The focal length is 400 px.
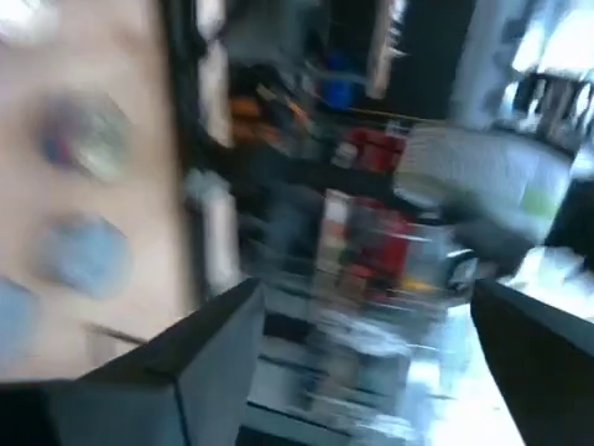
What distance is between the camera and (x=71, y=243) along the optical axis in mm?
449

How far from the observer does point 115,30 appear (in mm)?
480

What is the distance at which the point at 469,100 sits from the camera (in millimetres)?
3142

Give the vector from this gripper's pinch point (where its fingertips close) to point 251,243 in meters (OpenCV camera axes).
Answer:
(-0.289, 0.106, 2.369)

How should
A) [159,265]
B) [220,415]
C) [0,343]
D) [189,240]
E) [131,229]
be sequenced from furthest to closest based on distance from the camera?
[189,240] → [159,265] → [131,229] → [0,343] → [220,415]

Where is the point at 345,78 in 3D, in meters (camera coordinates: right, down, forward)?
(0.353, -1.024, 2.829)

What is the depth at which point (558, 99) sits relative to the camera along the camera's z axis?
0.817 feet

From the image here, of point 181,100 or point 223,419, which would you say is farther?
point 181,100

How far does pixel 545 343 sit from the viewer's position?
0.072 meters

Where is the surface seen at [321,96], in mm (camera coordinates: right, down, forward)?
(199, -1009, 3186)

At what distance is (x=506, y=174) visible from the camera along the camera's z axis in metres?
0.237

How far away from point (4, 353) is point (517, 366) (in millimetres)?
511

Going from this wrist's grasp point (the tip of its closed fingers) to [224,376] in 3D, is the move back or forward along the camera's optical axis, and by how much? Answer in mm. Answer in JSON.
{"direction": "back", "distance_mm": 33}

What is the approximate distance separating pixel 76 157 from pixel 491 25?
3533mm

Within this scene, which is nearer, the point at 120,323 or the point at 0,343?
the point at 0,343

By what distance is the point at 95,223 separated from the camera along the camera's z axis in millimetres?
477

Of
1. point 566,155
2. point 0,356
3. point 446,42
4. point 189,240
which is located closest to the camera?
point 566,155

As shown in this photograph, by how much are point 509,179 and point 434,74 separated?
3.227m

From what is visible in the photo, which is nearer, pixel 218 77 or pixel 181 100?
pixel 181 100

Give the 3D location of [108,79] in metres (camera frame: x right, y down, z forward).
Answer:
(-0.221, -0.168, 0.488)

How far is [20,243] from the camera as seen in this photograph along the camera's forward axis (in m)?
0.423

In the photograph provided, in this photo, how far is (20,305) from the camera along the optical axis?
1.320 ft

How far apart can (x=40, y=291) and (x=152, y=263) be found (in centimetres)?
21.8

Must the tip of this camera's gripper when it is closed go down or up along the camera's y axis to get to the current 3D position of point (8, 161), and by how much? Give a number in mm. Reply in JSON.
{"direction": "up", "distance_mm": 76}

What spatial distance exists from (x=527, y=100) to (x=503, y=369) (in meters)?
0.243

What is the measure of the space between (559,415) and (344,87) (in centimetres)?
327.9

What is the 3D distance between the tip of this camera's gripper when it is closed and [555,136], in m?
0.218
